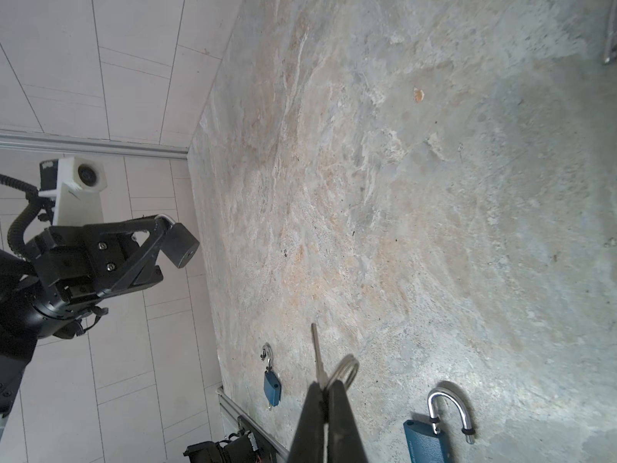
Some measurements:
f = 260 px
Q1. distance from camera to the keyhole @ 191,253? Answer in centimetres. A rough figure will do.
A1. ~26 cm

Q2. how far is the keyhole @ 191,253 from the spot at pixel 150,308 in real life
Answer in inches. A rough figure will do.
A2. ~26 in

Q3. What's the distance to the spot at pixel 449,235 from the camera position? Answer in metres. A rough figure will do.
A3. ~0.19 m

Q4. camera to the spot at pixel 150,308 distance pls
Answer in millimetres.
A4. ~782 mm

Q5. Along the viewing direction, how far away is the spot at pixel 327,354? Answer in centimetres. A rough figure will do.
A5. ~33 cm

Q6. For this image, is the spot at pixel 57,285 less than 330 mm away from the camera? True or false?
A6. true

